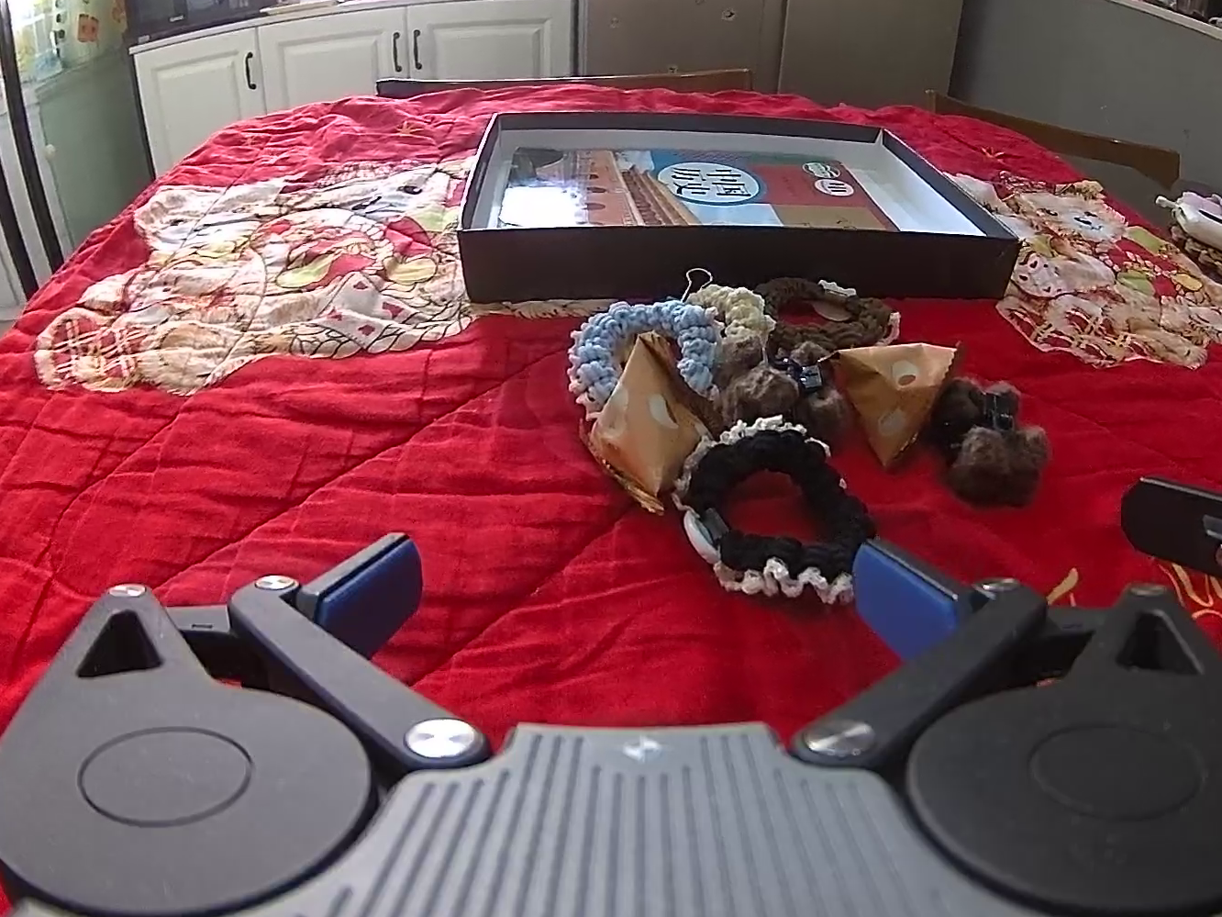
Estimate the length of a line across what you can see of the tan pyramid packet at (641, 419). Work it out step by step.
Real span ≈ 3.5 cm
Endpoints: (607, 400), (694, 449)
Span in the image = sqrt((694 - 607)^2 + (449 - 400)^2) = 100 px
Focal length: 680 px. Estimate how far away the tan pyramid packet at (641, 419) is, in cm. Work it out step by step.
Depth = focal length * real span / span in the image = 680 * 3.5 / 100 = 23.8 cm
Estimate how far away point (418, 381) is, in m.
0.289
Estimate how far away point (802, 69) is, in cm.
145.0
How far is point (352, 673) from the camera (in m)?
0.072
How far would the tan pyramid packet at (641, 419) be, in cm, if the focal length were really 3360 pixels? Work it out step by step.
Depth = focal length * real span / span in the image = 3360 * 3.5 / 100 = 117.6 cm
